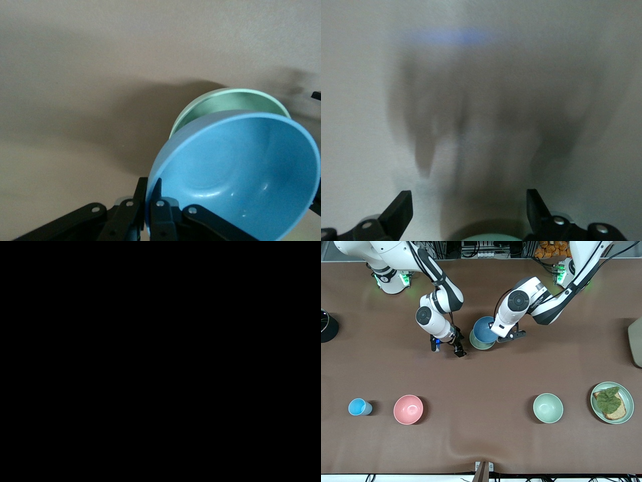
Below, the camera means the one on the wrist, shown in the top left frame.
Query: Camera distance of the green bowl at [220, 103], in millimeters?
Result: around 216 millimeters
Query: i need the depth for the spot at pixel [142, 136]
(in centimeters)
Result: around 25.9 centimeters
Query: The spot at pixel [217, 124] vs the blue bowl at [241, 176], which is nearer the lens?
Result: the spot at pixel [217, 124]
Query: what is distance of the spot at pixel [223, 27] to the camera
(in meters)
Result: around 0.206 meters
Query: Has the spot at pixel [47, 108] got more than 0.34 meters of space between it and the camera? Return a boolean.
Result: false
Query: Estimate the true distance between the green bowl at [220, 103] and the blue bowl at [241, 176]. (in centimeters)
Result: around 8.0 centimeters
